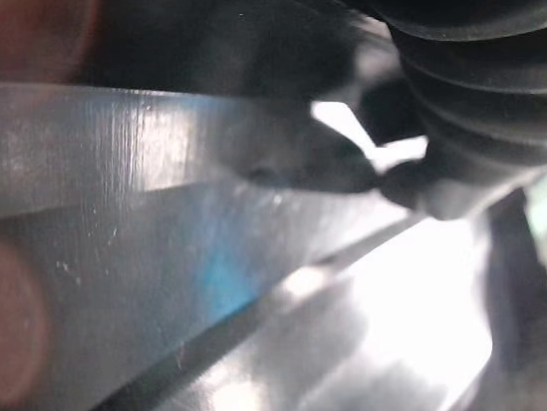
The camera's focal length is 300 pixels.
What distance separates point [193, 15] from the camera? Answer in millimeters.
Depth: 63 mm.

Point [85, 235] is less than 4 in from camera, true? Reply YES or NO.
YES

